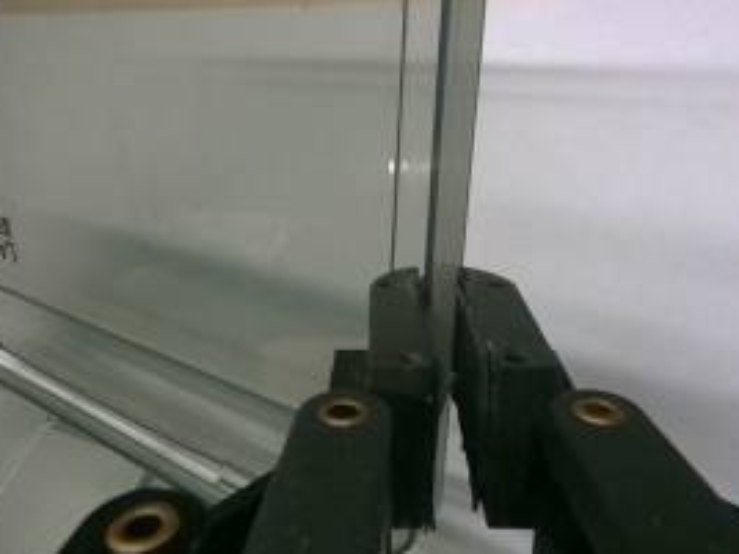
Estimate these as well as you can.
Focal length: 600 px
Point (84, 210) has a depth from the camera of 6.6 in.
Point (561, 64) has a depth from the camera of 8.1 in.
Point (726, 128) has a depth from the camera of 6.6 in.
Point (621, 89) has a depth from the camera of 7.4 in.
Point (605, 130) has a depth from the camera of 7.2 in.
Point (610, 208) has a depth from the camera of 6.7 in.
